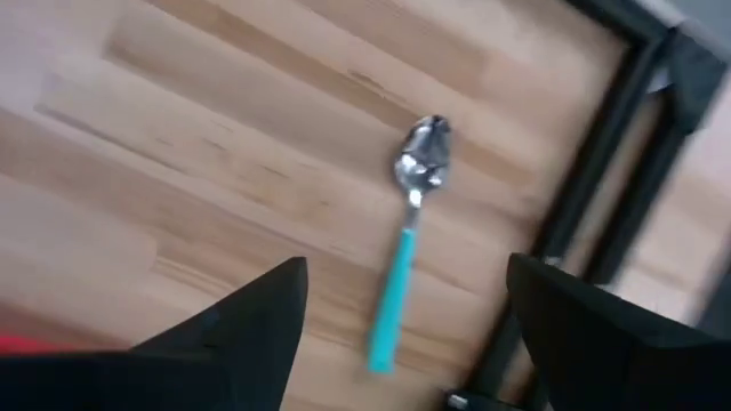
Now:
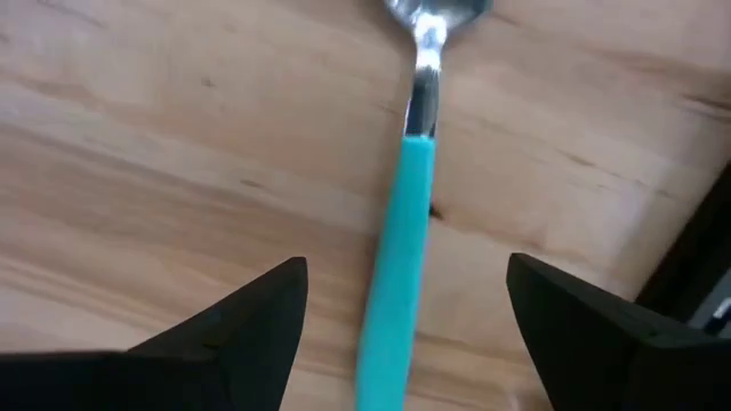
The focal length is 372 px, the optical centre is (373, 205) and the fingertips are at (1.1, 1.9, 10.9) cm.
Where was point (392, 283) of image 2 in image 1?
[392, 295]
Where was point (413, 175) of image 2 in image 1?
[406, 247]
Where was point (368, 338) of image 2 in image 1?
[377, 323]
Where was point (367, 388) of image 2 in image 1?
[374, 355]
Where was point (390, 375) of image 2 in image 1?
[387, 348]
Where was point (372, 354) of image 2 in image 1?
[379, 332]
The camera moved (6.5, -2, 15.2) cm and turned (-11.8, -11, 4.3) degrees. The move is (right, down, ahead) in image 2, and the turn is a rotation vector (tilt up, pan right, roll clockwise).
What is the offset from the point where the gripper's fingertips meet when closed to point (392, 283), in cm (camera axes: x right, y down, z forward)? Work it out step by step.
Same point in image 1: (392, 295)
Lens distortion: small
Without the rotation = (392, 295) rotated by (11.8, 11, -4.3) degrees = (468, 214)
Shift in x = 468 - 392 = 76 px
Pixels from centre = 468 - 373 = 95 px
Depth = (focal length * move right - pixels from centre * move ahead) / shift = (372 * 6.5 - 95 * 15.2) / 76 = (2418 - 1444) / 76 = 974 / 76 = 12.8 cm
Right of the camera = (x - centre x) * depth / focal length = (392 - 373) * 12.8 / 372 = 0.7 cm
Down from the camera = (y - centre y) * depth / focal length = (283 - 205) * 12.8 / 372 = 2.7 cm
Offset = (right, down, depth) - fingertips = (0.7, 2.7, 12.8) - (1.1, 1.9, 10.9) = (-0.4, 0.8, 1.9) cm
Between the fingers? no
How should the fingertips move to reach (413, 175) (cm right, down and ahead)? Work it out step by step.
Same point in image 1: (406, 247)
Lens distortion: small
Without the rotation = (406, 247) rotated by (11.8, 11, -4.3) degrees = (481, 165)
Shift in x = 481 - 413 = 68 px
Pixels from centre = 481 - 373 = 108 px
Depth = (focal length * move right - pixels from centre * move ahead) / shift = (372 * 6.5 - 108 * 15.2) / 68 = (2418 - 1641.6) / 68 = 776.4 / 68 = 11.4 cm
Right of the camera = (x - centre x) * depth / focal length = (413 - 373) * 11.4 / 372 = 1.2 cm
Down from the camera = (y - centre y) * depth / focal length = (175 - 205) * 11.4 / 372 = -0.9 cm
Offset = (right, down, depth) - fingertips = (1.2, -0.9, 11.4) - (1.1, 1.9, 10.9) = (0.1, -2.8, 0.5) cm
Between the fingers? no
